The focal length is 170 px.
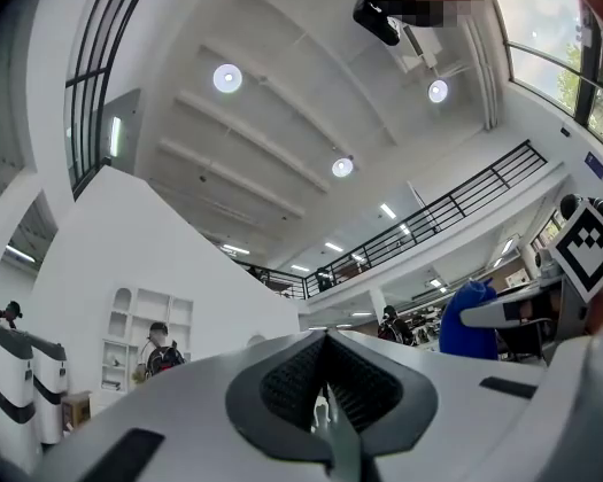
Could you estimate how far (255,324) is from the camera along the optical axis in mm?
2466

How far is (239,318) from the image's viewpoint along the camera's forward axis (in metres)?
2.323

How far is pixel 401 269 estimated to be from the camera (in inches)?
134.82

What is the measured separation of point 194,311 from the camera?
192.7 cm

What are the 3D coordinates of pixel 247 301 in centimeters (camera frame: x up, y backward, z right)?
(-91.3, -253.9, -83.4)

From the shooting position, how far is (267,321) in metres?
2.618

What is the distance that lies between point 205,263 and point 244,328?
1.072 m

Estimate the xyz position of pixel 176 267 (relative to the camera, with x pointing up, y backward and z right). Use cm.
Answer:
(-33.3, -197.8, -159.4)

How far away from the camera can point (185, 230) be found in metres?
2.282

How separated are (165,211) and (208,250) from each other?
0.837 meters

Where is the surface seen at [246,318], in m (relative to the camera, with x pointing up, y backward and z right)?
(-1.134, -2.403, -0.828)

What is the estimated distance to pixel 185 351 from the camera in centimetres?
164.4

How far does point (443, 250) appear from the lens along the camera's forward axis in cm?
279.6

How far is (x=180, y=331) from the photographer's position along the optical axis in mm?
1713
